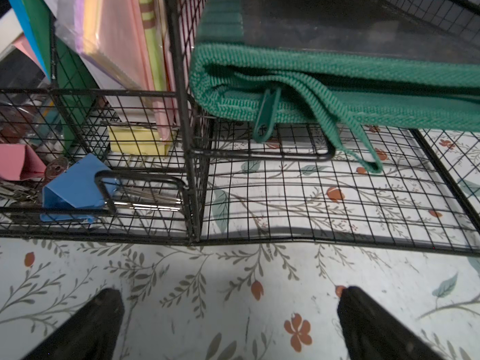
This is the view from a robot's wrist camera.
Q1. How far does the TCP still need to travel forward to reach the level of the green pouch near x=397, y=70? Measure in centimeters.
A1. ~3.7cm

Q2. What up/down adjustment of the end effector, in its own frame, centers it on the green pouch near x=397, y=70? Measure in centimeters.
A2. Up 7.9cm

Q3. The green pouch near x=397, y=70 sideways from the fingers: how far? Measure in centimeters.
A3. Right 6.8cm

